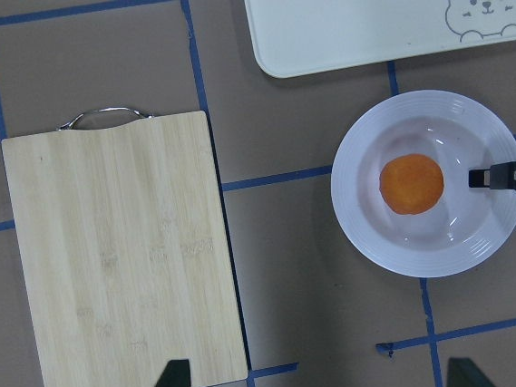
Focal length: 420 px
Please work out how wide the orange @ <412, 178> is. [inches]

2.8 inches.

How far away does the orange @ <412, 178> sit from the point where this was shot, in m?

0.490 metres.

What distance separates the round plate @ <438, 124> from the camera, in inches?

20.2 inches.

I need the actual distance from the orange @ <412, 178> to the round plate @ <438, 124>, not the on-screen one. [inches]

3.2 inches.

